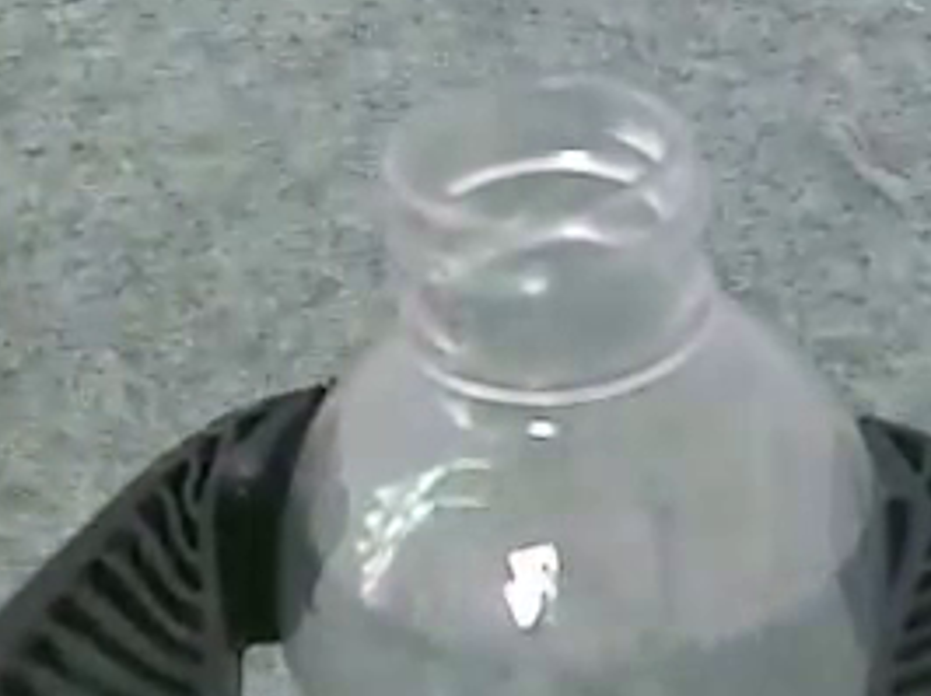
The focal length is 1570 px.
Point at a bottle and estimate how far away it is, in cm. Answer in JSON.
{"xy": [579, 557], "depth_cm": 10.7}
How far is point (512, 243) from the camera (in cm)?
10.7
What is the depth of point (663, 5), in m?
0.331
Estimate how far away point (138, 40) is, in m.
0.323
